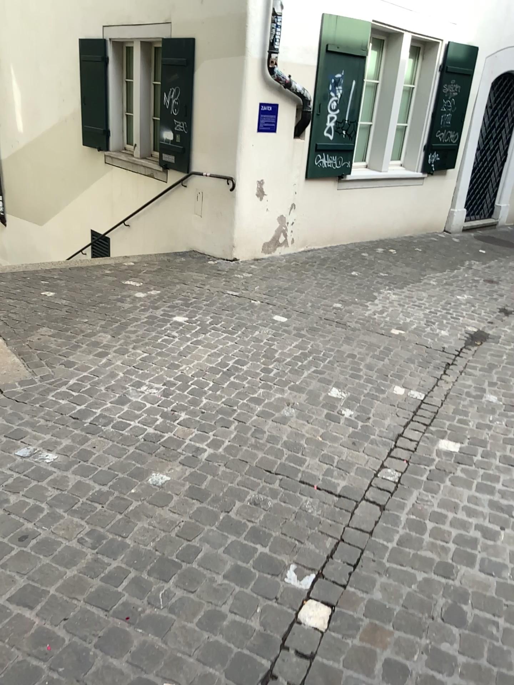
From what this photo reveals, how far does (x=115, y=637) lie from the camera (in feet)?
5.59

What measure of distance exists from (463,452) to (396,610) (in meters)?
1.23

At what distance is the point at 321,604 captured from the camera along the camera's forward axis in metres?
1.90

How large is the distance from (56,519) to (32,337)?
6.47 feet

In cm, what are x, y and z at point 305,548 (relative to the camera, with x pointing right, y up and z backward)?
(19, -82, -217)

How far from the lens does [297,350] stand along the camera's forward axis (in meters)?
4.02

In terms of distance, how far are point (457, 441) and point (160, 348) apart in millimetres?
1956

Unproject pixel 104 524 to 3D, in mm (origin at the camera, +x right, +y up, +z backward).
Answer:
(-579, -723, -2166)

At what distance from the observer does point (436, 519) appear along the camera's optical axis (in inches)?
94.4

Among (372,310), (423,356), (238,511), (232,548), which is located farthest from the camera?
(372,310)

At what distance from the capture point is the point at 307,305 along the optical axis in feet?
16.1

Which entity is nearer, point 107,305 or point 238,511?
point 238,511

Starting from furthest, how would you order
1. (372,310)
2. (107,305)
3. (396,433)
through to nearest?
(372,310) → (107,305) → (396,433)

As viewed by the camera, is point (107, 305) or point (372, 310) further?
point (372, 310)

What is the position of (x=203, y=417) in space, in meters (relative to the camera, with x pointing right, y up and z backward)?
(-0.28, -0.44, -3.05)

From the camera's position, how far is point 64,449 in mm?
2627

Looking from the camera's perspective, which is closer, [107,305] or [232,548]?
[232,548]

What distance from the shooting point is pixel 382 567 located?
2.11 meters

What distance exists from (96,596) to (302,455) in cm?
125

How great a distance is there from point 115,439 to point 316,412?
3.73ft

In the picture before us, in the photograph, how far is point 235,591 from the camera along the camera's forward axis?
75.7 inches

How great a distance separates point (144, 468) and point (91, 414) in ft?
1.86

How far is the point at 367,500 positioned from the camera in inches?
98.6
